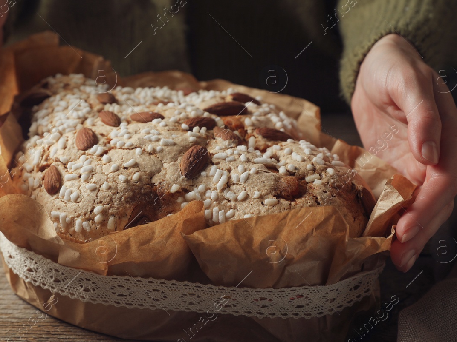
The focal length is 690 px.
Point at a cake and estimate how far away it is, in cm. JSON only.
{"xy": [170, 159], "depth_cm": 46.6}
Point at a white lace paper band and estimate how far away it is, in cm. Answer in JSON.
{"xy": [187, 291], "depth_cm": 43.6}
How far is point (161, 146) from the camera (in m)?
0.47
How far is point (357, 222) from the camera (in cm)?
45.0
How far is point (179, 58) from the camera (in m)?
0.73
